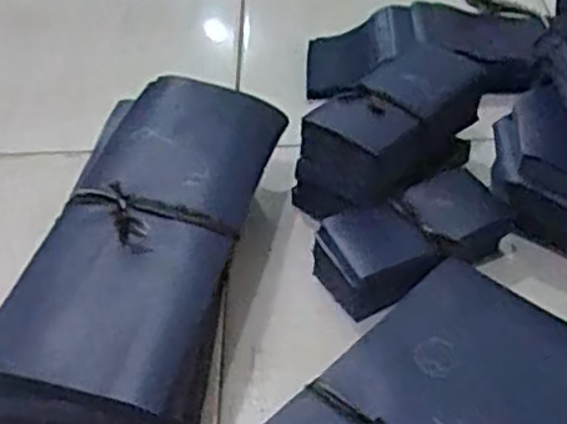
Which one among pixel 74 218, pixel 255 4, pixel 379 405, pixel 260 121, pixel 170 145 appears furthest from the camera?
pixel 255 4

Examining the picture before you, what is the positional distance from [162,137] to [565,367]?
370mm

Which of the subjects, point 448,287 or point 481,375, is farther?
point 448,287

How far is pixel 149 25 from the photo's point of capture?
1.071 meters

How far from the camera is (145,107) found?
2.304 ft

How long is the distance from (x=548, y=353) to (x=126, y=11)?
73.3 cm

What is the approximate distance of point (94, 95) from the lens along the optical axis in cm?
118.1

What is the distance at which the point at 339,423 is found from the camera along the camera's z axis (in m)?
0.497

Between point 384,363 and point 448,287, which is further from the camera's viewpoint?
point 448,287

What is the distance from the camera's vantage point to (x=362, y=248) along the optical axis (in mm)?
638

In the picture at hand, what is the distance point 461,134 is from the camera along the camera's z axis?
0.761 metres

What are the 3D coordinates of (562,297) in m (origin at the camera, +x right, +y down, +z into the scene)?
(0.233, 0.072, 0.645)

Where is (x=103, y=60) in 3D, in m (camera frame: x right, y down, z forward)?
(-0.270, -0.227, 1.118)

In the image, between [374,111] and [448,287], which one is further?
[374,111]

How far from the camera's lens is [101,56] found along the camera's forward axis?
1.115m

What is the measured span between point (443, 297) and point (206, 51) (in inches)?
26.11

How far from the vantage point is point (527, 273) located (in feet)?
2.193

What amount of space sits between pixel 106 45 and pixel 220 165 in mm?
525

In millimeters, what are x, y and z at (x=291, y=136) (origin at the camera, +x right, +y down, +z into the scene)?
(7, -73, 731)

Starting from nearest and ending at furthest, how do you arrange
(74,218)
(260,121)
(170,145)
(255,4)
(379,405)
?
(379,405) → (74,218) → (170,145) → (260,121) → (255,4)

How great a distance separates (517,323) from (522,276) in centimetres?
10.0

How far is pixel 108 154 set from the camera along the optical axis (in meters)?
0.639

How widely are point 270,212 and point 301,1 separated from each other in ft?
1.952
